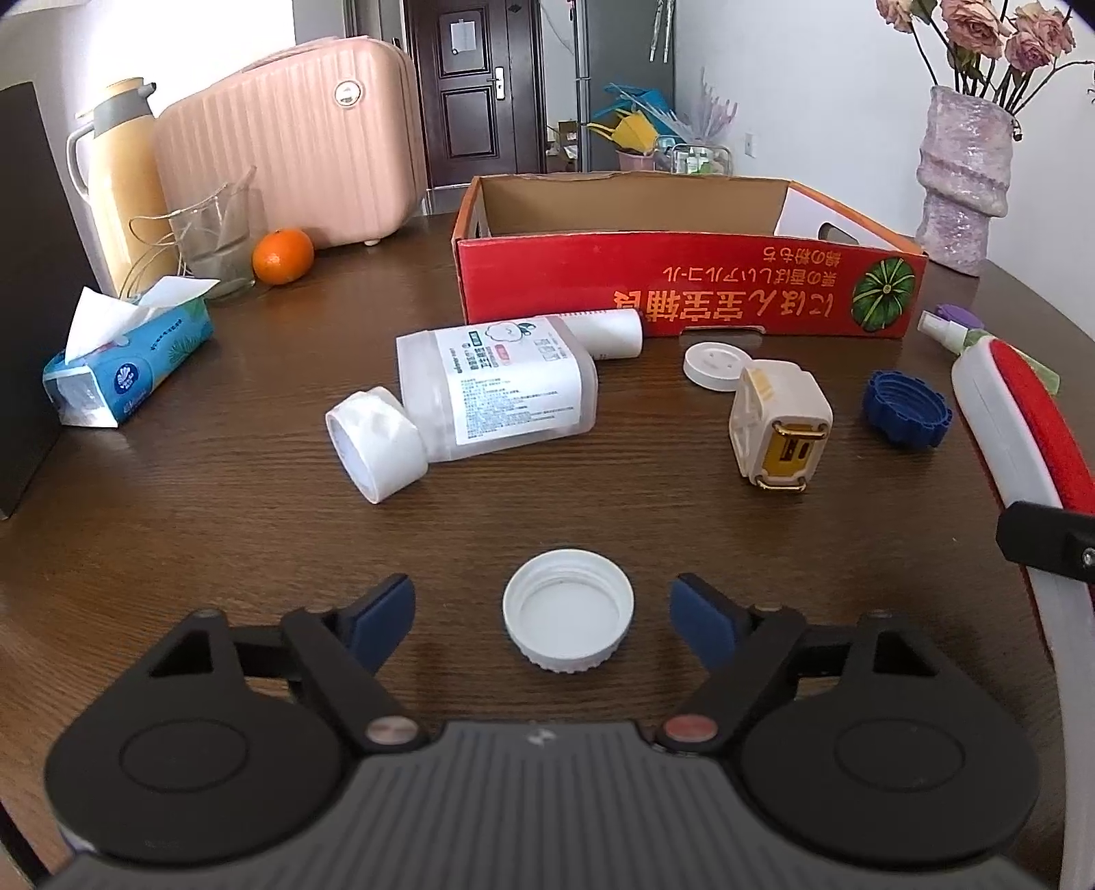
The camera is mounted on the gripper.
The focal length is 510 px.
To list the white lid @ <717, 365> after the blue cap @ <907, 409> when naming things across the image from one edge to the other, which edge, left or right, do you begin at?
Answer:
Right.
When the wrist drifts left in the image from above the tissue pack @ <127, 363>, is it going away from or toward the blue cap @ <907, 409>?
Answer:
Away from.
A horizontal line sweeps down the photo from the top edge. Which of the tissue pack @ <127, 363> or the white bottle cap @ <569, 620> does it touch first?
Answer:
The tissue pack.
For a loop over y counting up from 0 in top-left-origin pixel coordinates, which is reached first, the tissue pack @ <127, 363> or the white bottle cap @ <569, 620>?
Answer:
The tissue pack.
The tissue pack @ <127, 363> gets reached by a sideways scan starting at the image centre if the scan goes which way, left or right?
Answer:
Left.
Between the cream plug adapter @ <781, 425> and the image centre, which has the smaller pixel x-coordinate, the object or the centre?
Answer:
The centre.
